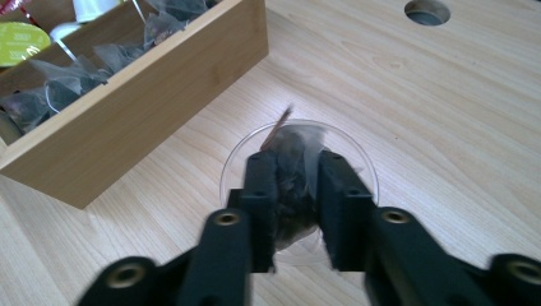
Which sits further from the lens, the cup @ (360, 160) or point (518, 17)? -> point (518, 17)
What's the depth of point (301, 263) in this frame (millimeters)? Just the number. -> 195
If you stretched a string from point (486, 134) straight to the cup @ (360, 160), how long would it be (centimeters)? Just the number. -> 11.2
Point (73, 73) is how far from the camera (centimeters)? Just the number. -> 20.0
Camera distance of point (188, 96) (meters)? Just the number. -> 0.242
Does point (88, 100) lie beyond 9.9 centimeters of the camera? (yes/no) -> yes
